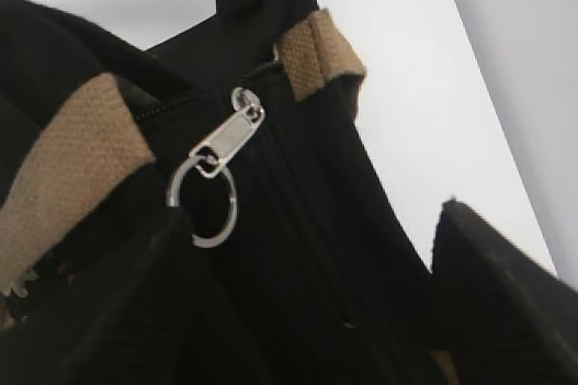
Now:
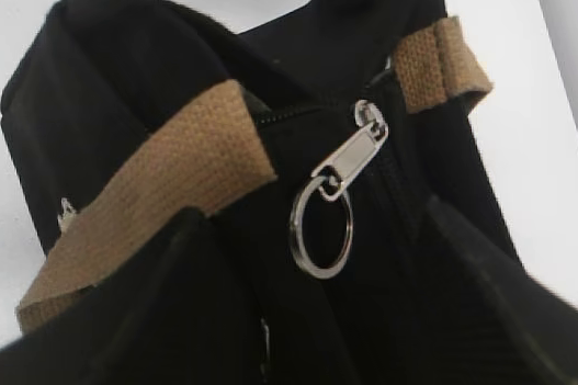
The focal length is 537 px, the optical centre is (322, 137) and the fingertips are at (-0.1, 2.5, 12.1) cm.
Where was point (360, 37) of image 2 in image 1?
[249, 36]
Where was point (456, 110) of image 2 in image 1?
[334, 93]
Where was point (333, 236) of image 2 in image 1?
[217, 209]
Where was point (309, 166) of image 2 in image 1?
[189, 148]
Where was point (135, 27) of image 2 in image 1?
[11, 32]
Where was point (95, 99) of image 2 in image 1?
out of view
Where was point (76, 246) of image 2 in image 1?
out of view
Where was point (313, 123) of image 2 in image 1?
[191, 110]
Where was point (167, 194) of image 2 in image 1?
[61, 187]
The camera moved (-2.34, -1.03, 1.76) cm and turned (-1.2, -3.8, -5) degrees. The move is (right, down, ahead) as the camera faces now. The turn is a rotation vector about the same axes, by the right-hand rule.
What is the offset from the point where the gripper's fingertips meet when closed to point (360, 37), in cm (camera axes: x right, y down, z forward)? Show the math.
Same point in image 1: (249, 36)
Lens distortion: small
With the camera's turn undone = (249, 36) rotated by (1.2, 3.8, 5) degrees = (294, 21)
Parallax in x = 294 - 360 = -66 px
Pixels from centre = 294 - 322 = -28 px
Depth = (focal length * move right - pixels from centre * move ahead) / parallax = (537 * (-2.34) - (-28) * 1.76) / (-66) = (-1256.58 - (-49.28)) / (-66) = -1207.3 / (-66) = 18.3 cm
Right of the camera = (x - centre x) * depth / focal length = (360 - 322) * 18.3 / 537 = 1.3 cm
Down from the camera = (y - centre y) * depth / focal length = (37 - 137) * 18.3 / 537 = -3.4 cm
From the fingertips = (right, down, depth) - fingertips = (1.3, -3.4, 18.3) - (-0.1, 2.5, 12.1) = (1.4, -5.9, 6.2) cm
Is that point where the fingertips would close? no
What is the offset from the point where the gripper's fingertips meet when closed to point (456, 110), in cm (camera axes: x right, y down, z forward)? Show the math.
Same point in image 1: (334, 93)
Lens distortion: small
With the camera's turn undone = (334, 93) rotated by (1.2, 3.8, 5) degrees = (374, 84)
Parallax in x = 374 - 456 = -82 px
Pixels from centre = 374 - 322 = 52 px
Depth = (focal length * move right - pixels from centre * move ahead) / parallax = (537 * (-2.34) - 52 * 1.76) / (-82) = (-1256.58 - 91.52) / (-82) = -1348.1 / (-82) = 16.4 cm
Right of the camera = (x - centre x) * depth / focal length = (456 - 322) * 16.4 / 537 = 4.1 cm
Down from the camera = (y - centre y) * depth / focal length = (110 - 137) * 16.4 / 537 = -0.8 cm
From the fingertips = (right, down, depth) - fingertips = (4.1, -0.8, 16.4) - (-0.1, 2.5, 12.1) = (4.2, -3.3, 4.3) cm
Is that point where the fingertips would close? no
